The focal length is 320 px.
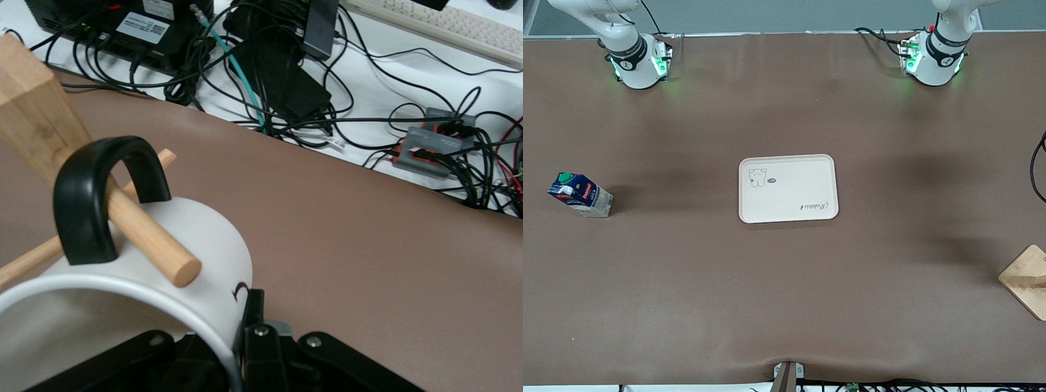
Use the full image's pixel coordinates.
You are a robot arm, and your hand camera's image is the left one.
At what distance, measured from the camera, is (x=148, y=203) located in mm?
139

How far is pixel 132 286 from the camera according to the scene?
0.296 ft

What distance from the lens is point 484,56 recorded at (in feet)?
2.280

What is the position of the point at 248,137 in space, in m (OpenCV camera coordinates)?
(-0.026, -0.100, 0.512)

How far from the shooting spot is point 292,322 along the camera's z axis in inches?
16.05

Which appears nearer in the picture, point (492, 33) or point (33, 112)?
point (33, 112)

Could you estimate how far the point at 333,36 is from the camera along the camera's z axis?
628 mm

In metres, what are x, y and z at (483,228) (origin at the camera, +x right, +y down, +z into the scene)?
(0.355, 0.046, 0.506)

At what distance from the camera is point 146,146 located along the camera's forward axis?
12.4 cm

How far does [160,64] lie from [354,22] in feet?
1.397

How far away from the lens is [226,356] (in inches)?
4.11

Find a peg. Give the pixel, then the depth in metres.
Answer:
(151,237), 0.095 metres

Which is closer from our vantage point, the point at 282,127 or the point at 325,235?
the point at 325,235

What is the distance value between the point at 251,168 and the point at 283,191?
0.203ft

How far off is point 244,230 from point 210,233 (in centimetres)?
31.8

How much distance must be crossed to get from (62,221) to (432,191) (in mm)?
544

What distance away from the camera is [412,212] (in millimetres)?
499

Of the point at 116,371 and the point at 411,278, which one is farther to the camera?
the point at 411,278
